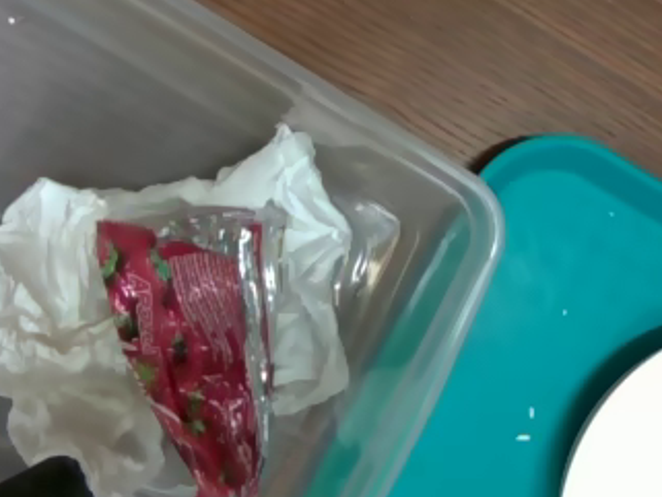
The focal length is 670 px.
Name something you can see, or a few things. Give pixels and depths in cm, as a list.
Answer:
- napkin (62, 326): 26.3 cm

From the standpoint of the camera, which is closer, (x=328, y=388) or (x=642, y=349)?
(x=328, y=388)

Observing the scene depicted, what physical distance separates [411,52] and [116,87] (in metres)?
0.129

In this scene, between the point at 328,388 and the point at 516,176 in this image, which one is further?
the point at 516,176

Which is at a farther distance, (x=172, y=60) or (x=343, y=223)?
(x=172, y=60)

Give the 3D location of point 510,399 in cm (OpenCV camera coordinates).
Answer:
(8.6, 7.2, 31.1)

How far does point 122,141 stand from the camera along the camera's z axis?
298mm

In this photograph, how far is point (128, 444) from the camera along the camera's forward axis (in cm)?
28.1

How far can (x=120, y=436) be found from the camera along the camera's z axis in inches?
11.00

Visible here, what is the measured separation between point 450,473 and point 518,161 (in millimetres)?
149

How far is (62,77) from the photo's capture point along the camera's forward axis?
0.295 metres

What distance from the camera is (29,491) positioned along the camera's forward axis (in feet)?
0.281

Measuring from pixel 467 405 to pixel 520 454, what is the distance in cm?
3.7

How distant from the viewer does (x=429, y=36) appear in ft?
1.010

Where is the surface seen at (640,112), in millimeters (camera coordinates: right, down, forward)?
(153, -67, 315)

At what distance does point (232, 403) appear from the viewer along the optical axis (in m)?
0.257

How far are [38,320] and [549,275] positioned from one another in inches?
8.56

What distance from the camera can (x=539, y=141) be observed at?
0.980 ft
